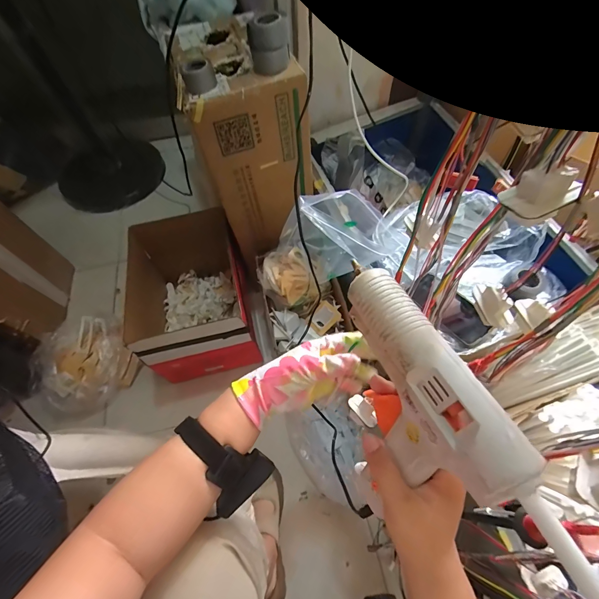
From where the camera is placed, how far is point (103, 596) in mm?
215

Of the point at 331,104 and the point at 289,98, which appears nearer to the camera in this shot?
the point at 289,98

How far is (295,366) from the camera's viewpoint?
0.334 metres

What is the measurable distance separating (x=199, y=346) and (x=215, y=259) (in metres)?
0.419

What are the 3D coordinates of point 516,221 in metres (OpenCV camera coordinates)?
(0.466, -0.166, 0.671)

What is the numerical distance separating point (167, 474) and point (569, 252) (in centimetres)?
80.0

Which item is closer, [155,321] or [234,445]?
[234,445]

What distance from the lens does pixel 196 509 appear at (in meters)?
0.284

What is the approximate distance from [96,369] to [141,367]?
11.9 cm

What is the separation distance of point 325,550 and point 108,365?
28.04 inches

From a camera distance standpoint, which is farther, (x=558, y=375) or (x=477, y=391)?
(x=558, y=375)

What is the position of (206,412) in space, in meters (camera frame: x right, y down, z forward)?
(-0.099, 0.120, 0.328)

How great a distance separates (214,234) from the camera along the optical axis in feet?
3.251

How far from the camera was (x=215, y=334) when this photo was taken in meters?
0.696

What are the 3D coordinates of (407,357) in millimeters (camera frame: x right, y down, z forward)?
(74, 40, 212)

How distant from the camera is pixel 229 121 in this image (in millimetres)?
560

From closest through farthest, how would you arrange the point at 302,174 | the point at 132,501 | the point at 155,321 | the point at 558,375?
the point at 132,501 → the point at 558,375 → the point at 302,174 → the point at 155,321

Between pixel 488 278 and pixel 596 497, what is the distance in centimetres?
50.4

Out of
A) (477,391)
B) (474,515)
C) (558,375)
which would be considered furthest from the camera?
(558,375)

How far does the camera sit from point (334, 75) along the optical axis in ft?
2.863

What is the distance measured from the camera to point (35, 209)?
46.11 inches

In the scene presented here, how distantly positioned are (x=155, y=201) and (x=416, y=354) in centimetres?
140.4

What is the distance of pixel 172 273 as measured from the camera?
0.990m
